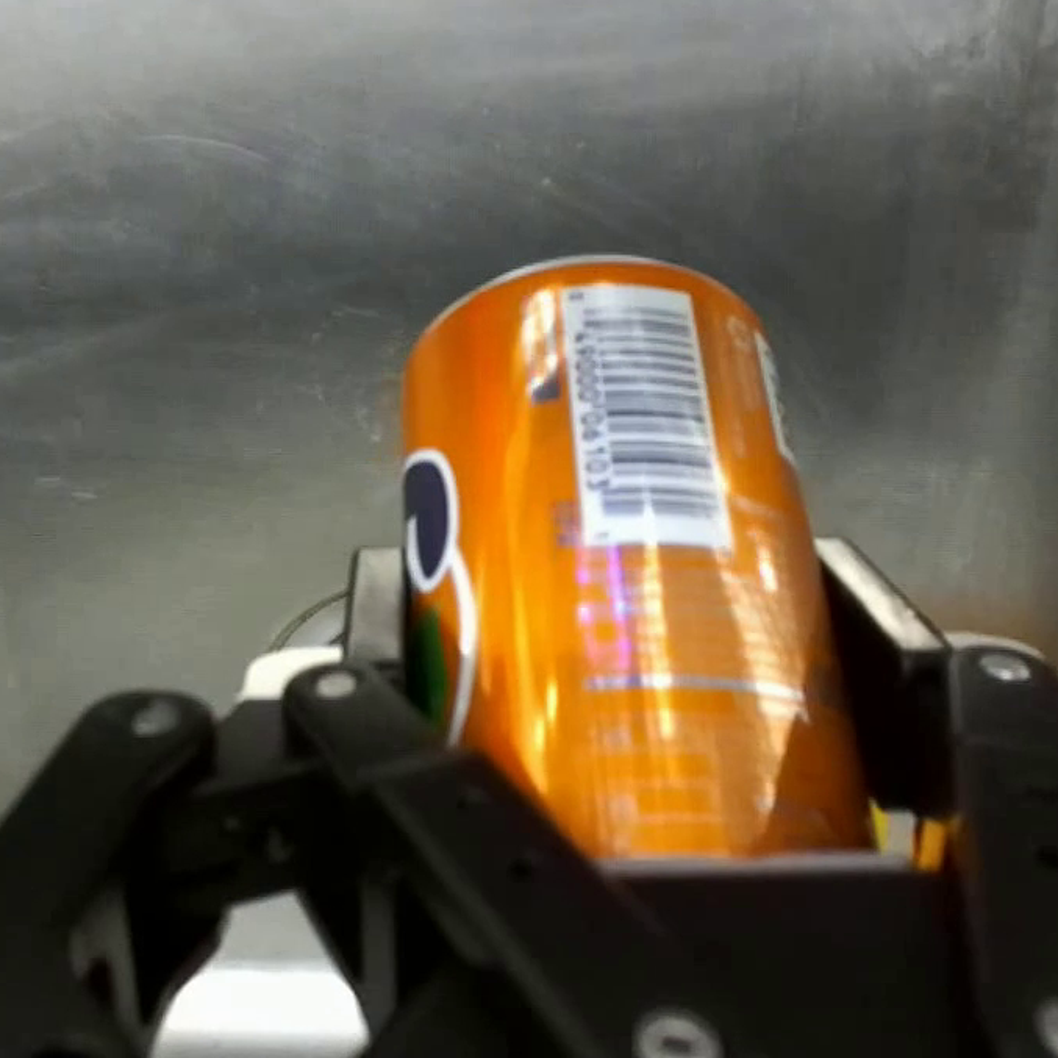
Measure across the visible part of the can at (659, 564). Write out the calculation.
Physical size: about 5.3 cm
Opposite edges: (409, 619), (810, 532)
Size in pixels = sqrt((810 - 409)^2 + (619 - 532)^2) = 410 px
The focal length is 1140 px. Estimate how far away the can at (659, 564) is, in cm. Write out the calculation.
Depth = focal length * physical size / size in pixels = 1140 * 5.3 / 410 = 14.7 cm
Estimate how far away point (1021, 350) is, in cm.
28.5
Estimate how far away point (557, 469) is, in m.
0.143
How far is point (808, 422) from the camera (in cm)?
30.4
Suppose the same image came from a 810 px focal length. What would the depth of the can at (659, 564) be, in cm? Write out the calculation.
Depth = focal length * physical size / size in pixels = 810 * 5.3 / 410 = 10.5 cm
